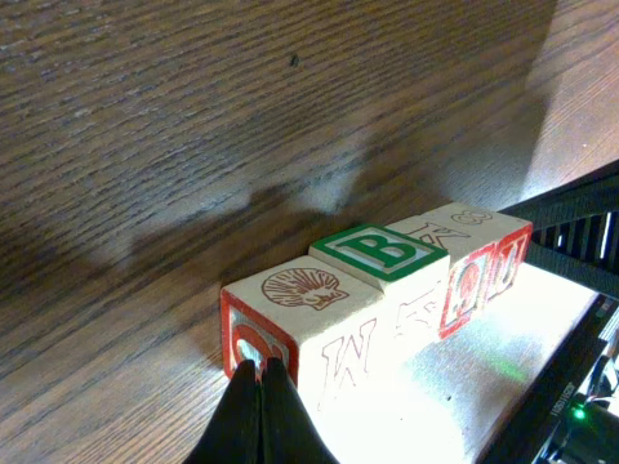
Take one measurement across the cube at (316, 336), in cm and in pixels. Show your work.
Actual span ≈ 4.6 cm
Edge pixels: (220, 296), (381, 363)
Span in pixels = √((381 - 220)² + (363 - 296)²) = 174 px
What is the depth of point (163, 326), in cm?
10.2
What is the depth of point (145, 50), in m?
0.08
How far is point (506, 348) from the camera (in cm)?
29.4
